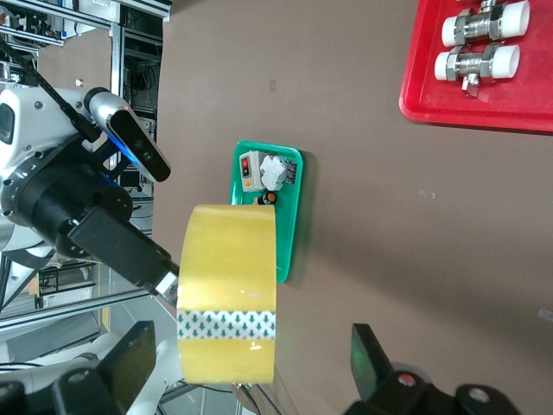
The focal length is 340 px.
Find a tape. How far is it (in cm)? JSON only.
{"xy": [227, 278], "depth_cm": 17.3}
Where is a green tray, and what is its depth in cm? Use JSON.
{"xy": [287, 205], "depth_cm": 82.3}
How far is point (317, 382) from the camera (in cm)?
79.3
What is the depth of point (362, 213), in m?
0.675
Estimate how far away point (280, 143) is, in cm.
84.1
